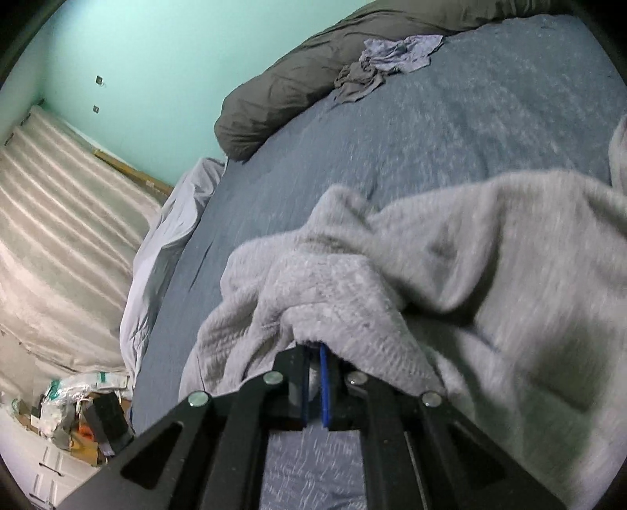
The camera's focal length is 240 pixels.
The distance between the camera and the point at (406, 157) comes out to 26.7 centimeters.
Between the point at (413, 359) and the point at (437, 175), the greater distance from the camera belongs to the point at (437, 175).
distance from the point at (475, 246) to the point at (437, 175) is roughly 14.6 centimeters
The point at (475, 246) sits 11.1 centimeters from the camera.
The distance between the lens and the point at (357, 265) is 11.4 centimeters.
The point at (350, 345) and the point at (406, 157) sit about 26.7 centimeters from each other.
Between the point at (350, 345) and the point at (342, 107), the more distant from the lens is the point at (342, 107).
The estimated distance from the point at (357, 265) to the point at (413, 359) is 5.1 centimeters.
